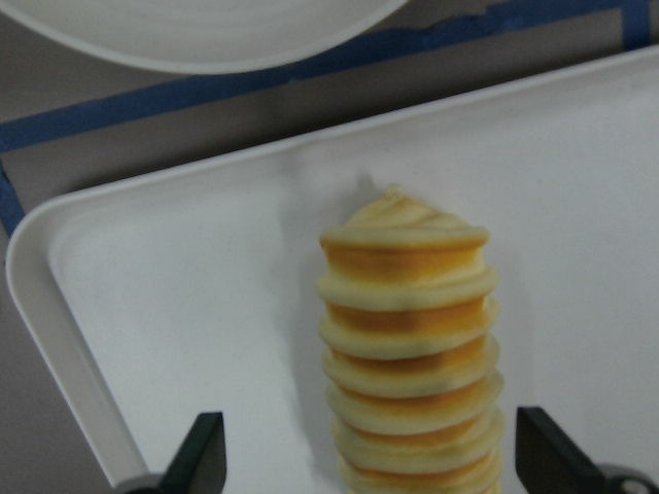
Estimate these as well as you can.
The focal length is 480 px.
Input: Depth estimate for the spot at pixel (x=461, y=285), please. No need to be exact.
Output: about 15 cm
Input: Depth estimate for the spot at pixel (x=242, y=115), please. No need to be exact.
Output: about 17 cm
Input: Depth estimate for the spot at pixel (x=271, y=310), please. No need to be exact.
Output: about 20 cm
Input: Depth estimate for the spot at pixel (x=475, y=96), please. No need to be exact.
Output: about 17 cm
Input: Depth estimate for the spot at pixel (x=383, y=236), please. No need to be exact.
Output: about 15 cm
